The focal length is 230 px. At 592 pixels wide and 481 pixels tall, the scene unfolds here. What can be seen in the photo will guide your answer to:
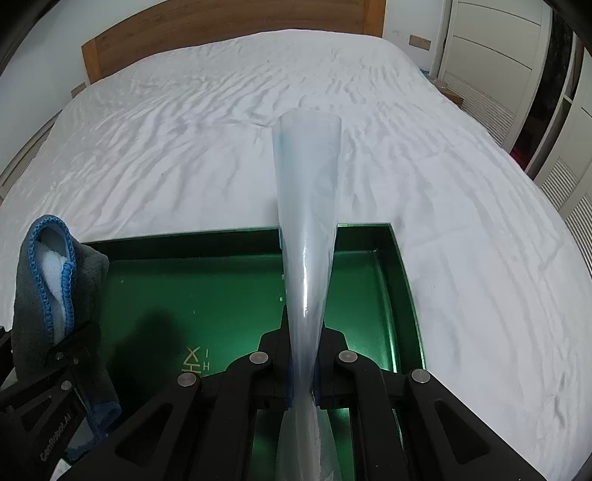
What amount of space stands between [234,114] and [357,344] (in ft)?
1.388

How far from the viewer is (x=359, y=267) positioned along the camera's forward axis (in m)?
0.195

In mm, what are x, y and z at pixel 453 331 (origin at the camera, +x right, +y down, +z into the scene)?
(133, 75, 156)

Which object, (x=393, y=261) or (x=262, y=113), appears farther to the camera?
(x=262, y=113)

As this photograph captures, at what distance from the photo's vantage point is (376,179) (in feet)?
0.872

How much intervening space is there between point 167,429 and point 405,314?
0.160m

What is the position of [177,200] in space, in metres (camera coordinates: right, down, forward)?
(-0.141, -0.048, 0.254)

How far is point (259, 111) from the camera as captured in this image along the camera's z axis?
392mm

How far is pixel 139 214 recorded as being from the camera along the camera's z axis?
0.800 feet

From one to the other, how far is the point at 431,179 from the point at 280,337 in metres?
0.285

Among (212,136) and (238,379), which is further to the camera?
(212,136)

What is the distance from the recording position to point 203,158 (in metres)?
0.304

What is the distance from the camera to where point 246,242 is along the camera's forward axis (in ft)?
0.634

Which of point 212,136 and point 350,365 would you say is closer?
point 350,365

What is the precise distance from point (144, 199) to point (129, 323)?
0.540ft

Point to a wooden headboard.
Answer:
(221, 33)

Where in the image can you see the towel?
(50, 292)

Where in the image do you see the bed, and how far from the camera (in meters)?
[183, 144], 0.334 meters

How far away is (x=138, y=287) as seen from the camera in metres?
0.186

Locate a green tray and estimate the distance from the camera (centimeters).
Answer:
(228,296), 18.3 centimeters

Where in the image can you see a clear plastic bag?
(307,227)

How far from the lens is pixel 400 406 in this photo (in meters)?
0.058
